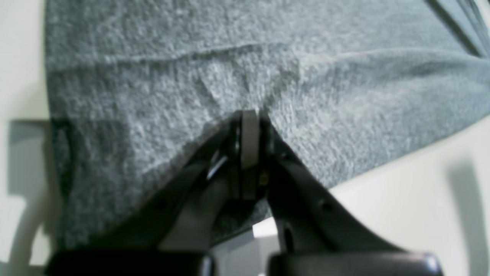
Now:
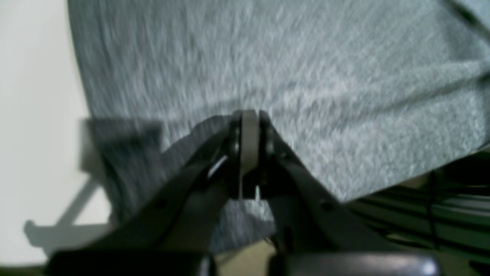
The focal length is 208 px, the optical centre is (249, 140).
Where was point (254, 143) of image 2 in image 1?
moved
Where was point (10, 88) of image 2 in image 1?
out of view
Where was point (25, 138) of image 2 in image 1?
out of view
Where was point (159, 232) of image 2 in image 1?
on the gripper
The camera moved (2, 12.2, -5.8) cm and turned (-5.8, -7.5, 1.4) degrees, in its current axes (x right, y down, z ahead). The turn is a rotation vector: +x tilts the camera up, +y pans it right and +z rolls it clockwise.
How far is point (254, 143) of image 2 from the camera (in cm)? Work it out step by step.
Match in image 1: it moved, so can't triangulate
Depth: about 9.9 cm
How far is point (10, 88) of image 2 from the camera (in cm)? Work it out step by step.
Match in image 1: out of view, so can't triangulate
Depth: about 12.8 cm
